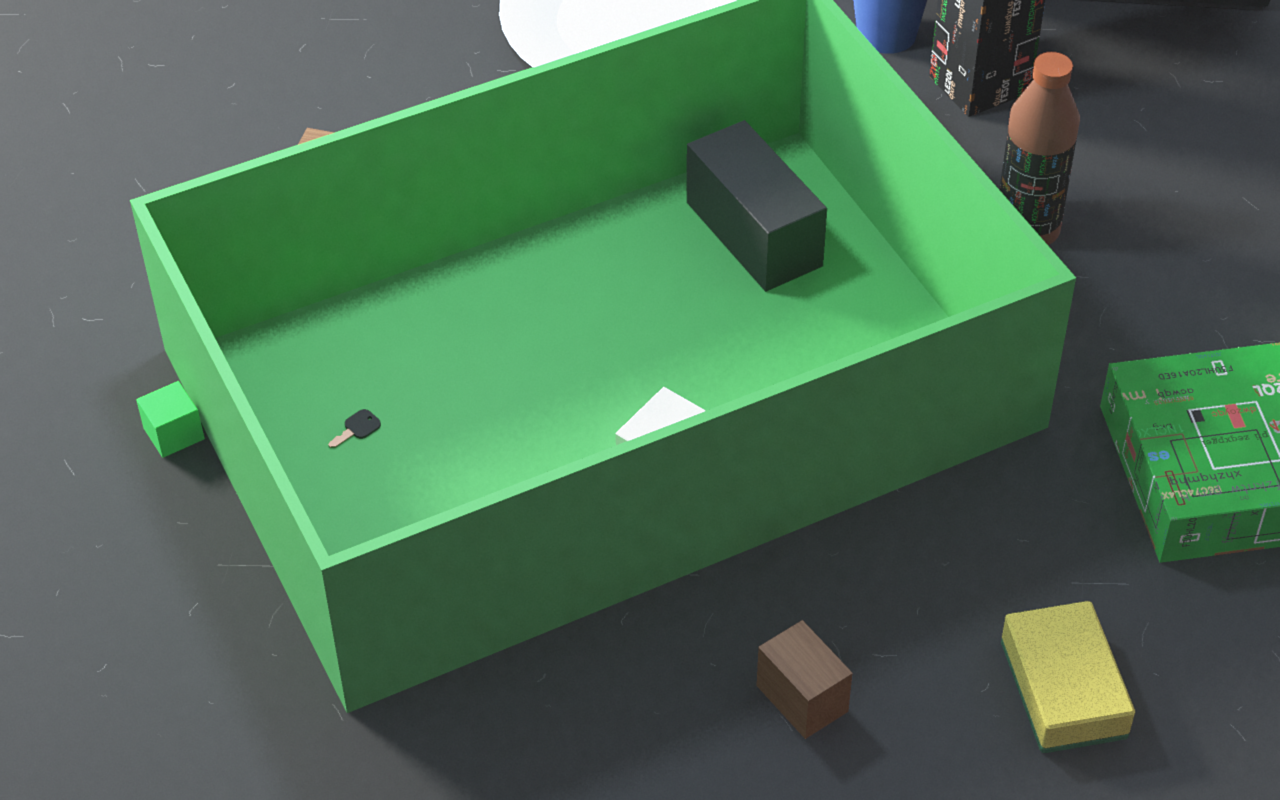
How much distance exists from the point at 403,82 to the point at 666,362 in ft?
1.39

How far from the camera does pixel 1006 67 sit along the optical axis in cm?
209.9

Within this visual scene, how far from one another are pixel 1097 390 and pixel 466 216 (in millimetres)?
541

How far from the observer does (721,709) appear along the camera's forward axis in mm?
1702

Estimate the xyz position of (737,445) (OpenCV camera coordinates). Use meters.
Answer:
(0.070, 0.033, 1.698)

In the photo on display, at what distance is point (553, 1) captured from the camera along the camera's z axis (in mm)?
2224

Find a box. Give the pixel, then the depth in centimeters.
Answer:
(756, 205), 194.3 centimeters

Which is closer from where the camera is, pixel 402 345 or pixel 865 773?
pixel 865 773

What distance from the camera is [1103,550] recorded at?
179.5 cm

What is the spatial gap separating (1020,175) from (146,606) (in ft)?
2.58

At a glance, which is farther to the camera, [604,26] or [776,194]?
[604,26]

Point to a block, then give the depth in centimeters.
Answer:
[170, 419], 184.2 centimeters

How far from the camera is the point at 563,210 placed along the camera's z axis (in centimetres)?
203.3

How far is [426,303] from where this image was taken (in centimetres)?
196.9

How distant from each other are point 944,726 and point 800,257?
456 millimetres

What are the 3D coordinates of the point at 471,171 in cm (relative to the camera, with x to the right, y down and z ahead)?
(-13.9, -18.9, 194.9)

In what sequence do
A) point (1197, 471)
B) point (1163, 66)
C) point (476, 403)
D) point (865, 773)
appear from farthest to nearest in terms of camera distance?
point (1163, 66), point (476, 403), point (1197, 471), point (865, 773)

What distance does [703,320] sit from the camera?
195.4cm

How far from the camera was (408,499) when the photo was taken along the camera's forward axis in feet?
6.00
